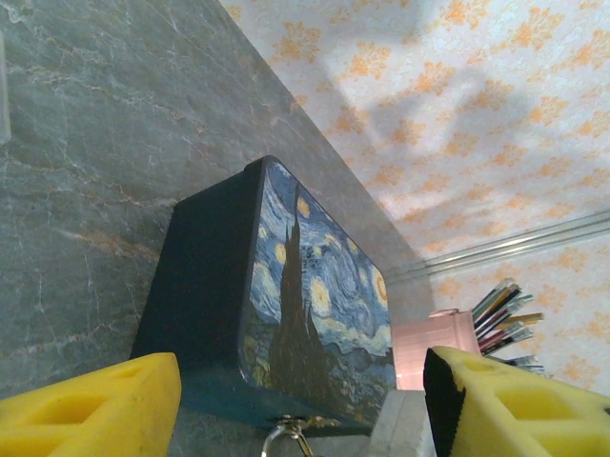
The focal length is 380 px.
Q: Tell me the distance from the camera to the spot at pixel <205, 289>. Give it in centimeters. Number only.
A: 17.8
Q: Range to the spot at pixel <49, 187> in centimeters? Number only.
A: 17.7
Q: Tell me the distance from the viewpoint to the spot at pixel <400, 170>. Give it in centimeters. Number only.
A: 65.0
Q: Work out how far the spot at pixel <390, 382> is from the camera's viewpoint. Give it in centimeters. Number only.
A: 26.6
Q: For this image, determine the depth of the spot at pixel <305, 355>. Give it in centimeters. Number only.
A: 18.4
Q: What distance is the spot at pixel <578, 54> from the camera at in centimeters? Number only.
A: 47.5
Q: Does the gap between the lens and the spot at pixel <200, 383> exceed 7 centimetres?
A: yep
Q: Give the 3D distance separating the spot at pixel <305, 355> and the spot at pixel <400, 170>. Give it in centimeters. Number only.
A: 52.2
